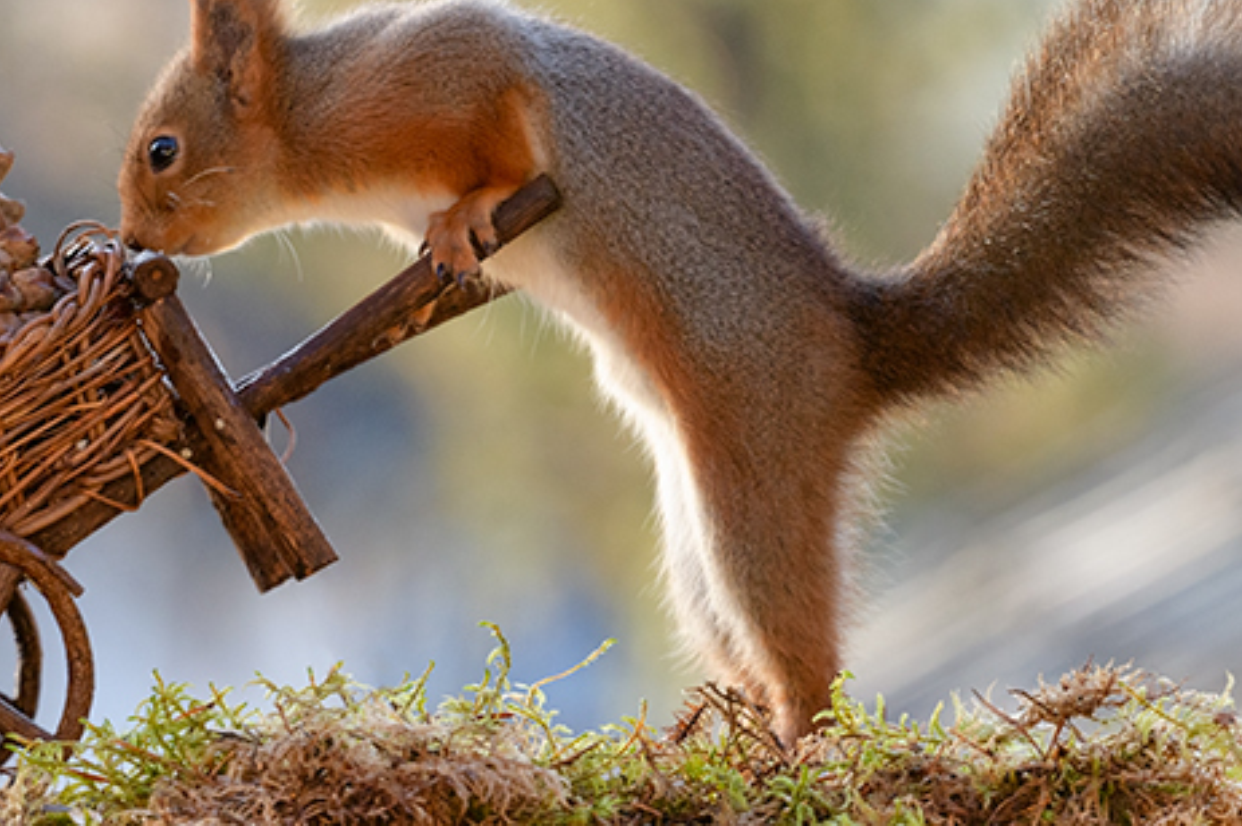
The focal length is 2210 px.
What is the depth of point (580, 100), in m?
0.620
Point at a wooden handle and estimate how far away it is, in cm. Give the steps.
Location: (390, 312)
Edge pixels: (248, 408), (561, 197)
Size in pixels = √((561 − 248)² + (408 − 197)²) = 377 px
Real size ≈ 9.8 cm
Depth = focal length × real size / size in pixels = 2210 × 9.8 / 377 = 57.4 cm
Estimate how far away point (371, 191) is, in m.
0.653
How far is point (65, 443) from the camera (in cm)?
53.9
